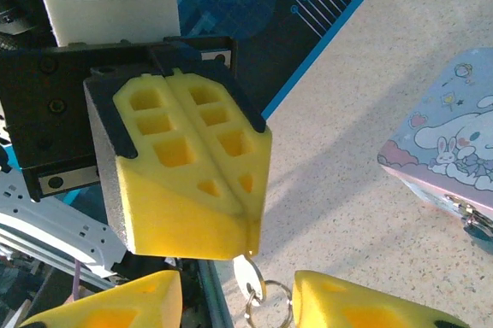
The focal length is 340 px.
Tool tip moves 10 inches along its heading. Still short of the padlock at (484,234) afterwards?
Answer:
Nope.
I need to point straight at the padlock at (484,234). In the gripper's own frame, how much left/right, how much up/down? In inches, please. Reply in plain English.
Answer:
The alignment correction needed for the padlock at (484,234) in gripper coordinates is 7.2 inches to the right and 3.2 inches down.
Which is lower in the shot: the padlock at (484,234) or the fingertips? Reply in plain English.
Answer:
In the shot, the fingertips appear lower than the padlock at (484,234).
